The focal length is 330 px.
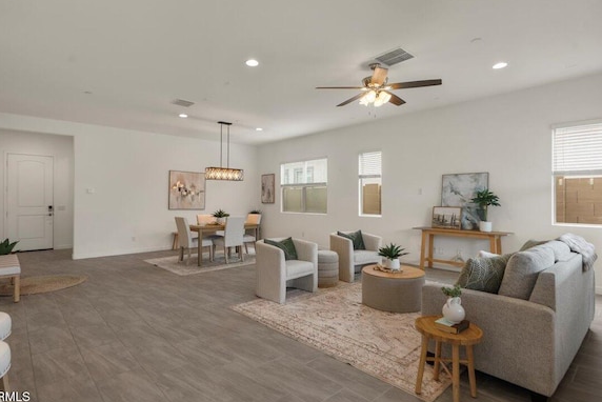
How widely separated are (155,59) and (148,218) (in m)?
5.02

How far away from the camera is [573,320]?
2.52 m

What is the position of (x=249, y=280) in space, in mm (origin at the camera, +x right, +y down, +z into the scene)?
(-827, 1274, 5267)

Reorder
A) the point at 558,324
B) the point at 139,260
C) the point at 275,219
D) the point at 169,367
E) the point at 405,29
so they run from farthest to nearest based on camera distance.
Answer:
the point at 275,219
the point at 139,260
the point at 405,29
the point at 169,367
the point at 558,324

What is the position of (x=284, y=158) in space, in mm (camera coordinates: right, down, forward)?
(-472, -1215, 9225)

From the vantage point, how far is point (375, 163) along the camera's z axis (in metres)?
7.14

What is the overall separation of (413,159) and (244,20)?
449 cm

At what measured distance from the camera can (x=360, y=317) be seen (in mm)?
3629

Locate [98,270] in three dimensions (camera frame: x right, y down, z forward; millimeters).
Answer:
(-3636, 1251, 5775)

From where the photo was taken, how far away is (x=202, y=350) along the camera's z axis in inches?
112

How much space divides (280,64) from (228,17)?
1121 mm

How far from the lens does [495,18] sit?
3.03m

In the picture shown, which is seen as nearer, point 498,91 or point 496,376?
point 496,376

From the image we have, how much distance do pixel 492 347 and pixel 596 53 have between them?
3760mm

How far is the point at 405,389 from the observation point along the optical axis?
7.50 feet

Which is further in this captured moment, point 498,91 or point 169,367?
point 498,91

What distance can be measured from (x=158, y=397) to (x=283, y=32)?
3244 mm

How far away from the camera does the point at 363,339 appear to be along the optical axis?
10.1ft

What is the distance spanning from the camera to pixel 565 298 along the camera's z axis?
7.62 ft

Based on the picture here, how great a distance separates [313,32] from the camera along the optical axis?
126 inches

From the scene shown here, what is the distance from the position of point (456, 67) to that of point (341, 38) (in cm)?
176

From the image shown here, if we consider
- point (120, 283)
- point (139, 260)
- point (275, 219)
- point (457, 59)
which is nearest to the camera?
point (457, 59)

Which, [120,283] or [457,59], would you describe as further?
[120,283]
